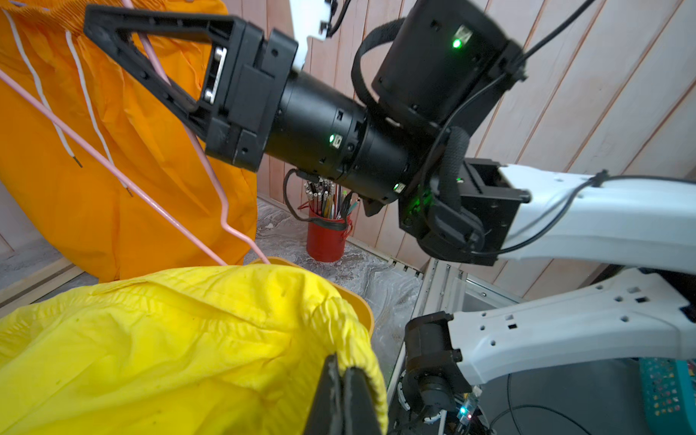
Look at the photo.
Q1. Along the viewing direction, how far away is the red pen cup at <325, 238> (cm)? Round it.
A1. 54cm

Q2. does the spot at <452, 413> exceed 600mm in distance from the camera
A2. no

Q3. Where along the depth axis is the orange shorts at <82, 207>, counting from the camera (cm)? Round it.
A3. 41cm

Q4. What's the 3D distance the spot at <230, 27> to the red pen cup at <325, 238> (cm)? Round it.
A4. 43cm

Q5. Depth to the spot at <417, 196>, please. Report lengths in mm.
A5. 184mm

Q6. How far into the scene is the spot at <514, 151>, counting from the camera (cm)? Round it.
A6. 48cm

